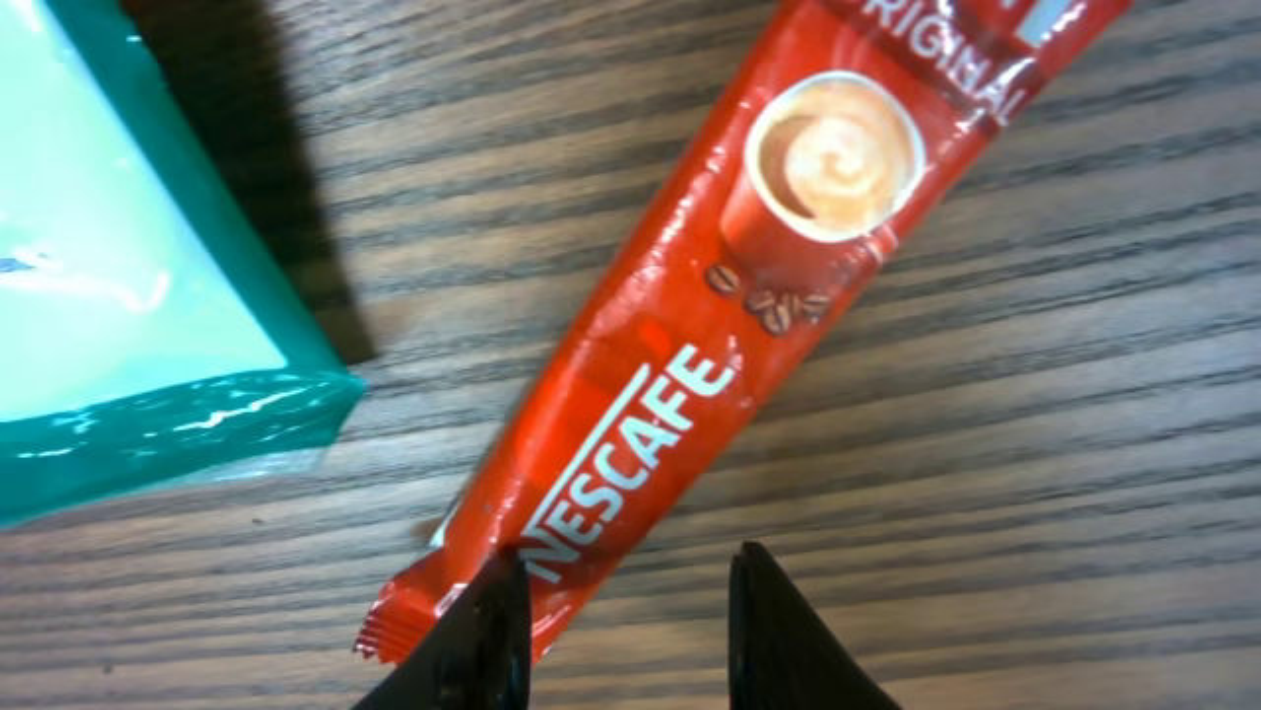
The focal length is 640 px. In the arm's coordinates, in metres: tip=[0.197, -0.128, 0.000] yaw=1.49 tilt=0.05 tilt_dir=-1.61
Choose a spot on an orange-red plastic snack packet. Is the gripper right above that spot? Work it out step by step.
Orange-red plastic snack packet: at (877, 89)
Spot straight below the gripper: (625, 582)
Gap right in the image ≈ 0.025 m
Gap up in the image ≈ 0.068 m
Image right, in the arm's axes = (cos(yaw), sin(yaw)) = (cos(1.49), sin(1.49)) = (0.081, 0.997)
Image up, in the arm's axes = (-sin(yaw), cos(yaw)) = (-0.997, 0.081)
Move = gap right × image right + gap up × image up = 0.025 × (0.081, 0.997) + 0.068 × (-0.997, 0.081) = (-0.066, 0.030) m
Target = tip + move = (0.197, -0.128) + (-0.066, 0.030) = (0.131, -0.098) m
Distance to move = √((-0.066)² + 0.030²) = 0.072 m
Lined up (within 0.02 m)? 0.072 ≥ 0.02, so no
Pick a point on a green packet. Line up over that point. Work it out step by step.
Green packet: at (178, 381)
Spot straight below the gripper: (625, 582)
Gap right in the image ≈ -0.061 m
Gap up in the image ≈ 0.031 m
Image right, in the arm's axes = (cos(yaw), sin(yaw)) = (cos(1.49), sin(1.49)) = (0.081, 0.997)
Image up, in the arm's axes = (-sin(yaw), cos(yaw)) = (-0.997, 0.081)
Move = gap right × image right + gap up × image up = -0.061 × (0.081, 0.997) + 0.031 × (-0.997, 0.081) = (-0.036, -0.058) m
Target = tip + move = (0.197, -0.128) + (-0.036, -0.058) = (0.161, -0.186) m
Distance to move = √((-0.036)² + (-0.058)²) = 0.068 m
Lined up already (within 0.02 m)? 0.068 ≥ 0.02, so no
